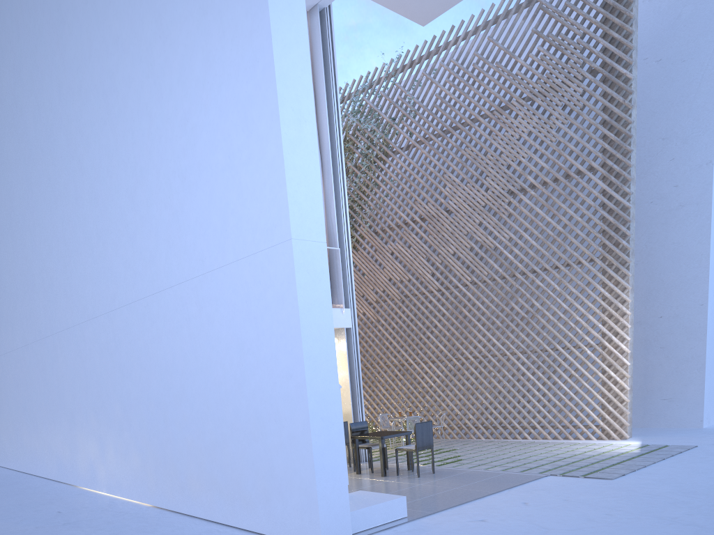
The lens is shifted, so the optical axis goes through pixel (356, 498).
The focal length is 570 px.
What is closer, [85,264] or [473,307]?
[85,264]

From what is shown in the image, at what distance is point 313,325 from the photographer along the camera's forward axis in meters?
2.55

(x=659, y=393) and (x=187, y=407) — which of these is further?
(x=659, y=393)

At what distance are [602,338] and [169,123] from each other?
4.10 metres

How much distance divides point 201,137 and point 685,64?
16.9 feet

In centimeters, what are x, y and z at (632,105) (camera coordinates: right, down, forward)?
(233, -332, 484)

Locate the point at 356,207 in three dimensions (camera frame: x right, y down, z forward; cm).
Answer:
(0, -347, 687)

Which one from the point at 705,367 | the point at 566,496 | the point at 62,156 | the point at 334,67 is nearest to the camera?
the point at 566,496

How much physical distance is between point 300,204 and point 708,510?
2.42 metres

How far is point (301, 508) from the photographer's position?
277 cm

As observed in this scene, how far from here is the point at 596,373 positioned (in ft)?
18.0

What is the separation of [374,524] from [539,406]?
359 cm

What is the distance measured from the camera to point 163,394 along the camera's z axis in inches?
144

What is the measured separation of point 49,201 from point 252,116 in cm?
289

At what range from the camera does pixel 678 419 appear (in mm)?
5998

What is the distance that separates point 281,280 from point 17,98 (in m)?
3.80

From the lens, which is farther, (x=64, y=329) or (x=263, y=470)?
(x=64, y=329)

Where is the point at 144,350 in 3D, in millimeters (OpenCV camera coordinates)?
(-1381, -963, 3732)

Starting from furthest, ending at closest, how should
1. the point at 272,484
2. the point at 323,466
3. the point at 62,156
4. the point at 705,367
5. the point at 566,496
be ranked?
the point at 705,367, the point at 62,156, the point at 566,496, the point at 272,484, the point at 323,466

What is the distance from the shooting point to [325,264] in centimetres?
257

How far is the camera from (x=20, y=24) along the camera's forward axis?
4.19 metres

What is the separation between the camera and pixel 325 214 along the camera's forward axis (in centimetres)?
500

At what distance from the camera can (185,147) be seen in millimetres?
2897
